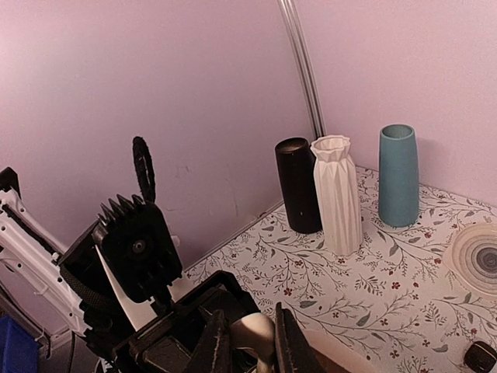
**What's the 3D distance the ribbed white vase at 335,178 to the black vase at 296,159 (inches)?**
~4.5 inches

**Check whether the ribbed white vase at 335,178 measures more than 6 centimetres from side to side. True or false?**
true

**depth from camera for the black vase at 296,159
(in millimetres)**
~519 millimetres

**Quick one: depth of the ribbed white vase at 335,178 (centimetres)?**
~42.5 centimetres

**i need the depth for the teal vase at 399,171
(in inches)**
~17.8 inches

